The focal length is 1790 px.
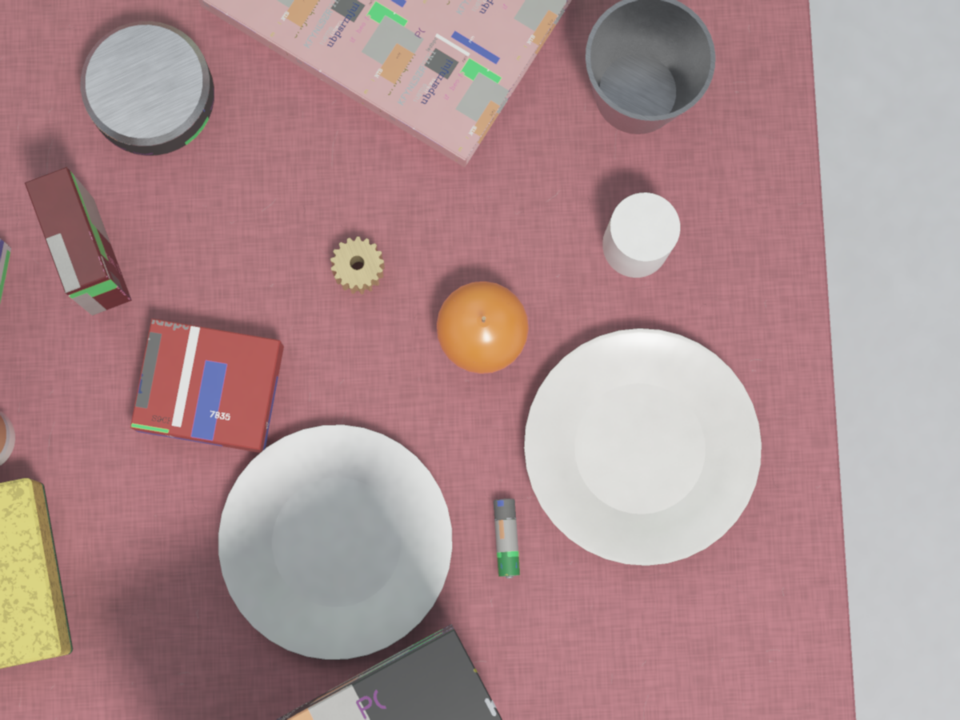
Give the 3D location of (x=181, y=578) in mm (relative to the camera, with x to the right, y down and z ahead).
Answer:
(-195, 143, 1166)

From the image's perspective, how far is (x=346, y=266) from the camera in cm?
117.5

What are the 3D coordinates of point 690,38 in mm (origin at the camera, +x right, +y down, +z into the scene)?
(137, -210, 1163)

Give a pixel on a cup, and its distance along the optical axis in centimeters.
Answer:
[648, 63], 121.6 centimeters

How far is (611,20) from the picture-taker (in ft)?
3.784

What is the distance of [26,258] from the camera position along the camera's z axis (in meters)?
1.193

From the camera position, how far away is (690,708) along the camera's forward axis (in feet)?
3.811

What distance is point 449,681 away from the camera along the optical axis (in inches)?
35.06

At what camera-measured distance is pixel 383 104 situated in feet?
3.909

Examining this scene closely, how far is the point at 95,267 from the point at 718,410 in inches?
16.18

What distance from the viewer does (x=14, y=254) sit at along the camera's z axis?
3.915 feet

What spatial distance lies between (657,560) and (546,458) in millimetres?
97

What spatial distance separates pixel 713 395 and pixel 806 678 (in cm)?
19.4

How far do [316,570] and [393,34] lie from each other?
0.360m

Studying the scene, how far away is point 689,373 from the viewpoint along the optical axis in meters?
1.179

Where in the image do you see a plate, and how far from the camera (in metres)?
(335, 542), 1.167 metres
